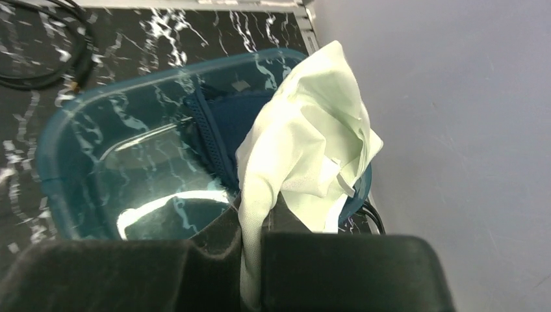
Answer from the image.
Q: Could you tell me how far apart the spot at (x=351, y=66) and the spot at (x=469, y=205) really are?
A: roughly 29.8 centimetres
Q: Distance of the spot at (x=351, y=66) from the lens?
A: roughly 51.7 centimetres
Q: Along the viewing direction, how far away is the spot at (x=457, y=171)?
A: roughly 38.9 centimetres
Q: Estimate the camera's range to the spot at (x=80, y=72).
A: roughly 35.4 centimetres
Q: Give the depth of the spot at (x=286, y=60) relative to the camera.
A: roughly 39.3 centimetres
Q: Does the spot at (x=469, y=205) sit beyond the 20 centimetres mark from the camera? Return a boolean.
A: true
